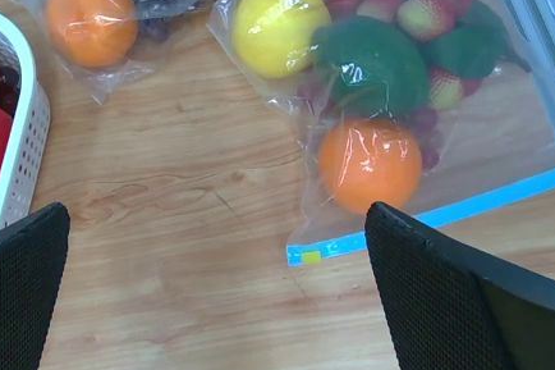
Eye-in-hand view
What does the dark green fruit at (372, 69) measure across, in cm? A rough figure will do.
About 7cm, judging by the image.
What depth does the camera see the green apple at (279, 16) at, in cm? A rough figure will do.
That's 37cm.
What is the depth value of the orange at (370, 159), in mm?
Close to 341mm.
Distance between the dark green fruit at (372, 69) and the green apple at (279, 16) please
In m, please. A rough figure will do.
That's roughly 0.08m.
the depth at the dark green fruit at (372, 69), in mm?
Its depth is about 332mm.
